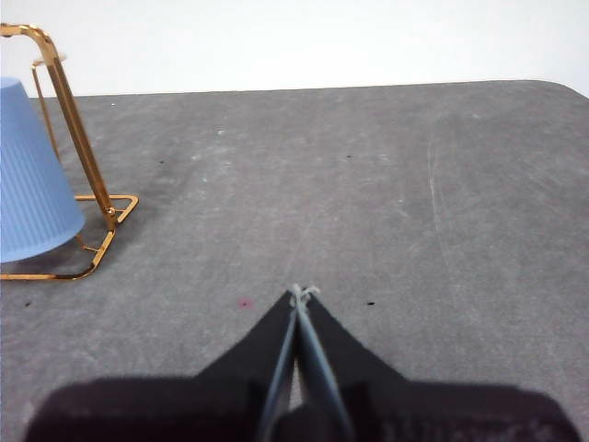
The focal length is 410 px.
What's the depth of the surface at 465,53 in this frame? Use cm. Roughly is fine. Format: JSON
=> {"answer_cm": 70}
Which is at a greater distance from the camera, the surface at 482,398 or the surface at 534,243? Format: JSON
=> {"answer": "surface at 534,243"}
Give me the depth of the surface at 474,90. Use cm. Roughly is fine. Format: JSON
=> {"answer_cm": 68}
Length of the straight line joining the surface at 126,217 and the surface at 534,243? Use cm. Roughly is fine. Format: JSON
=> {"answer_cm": 36}
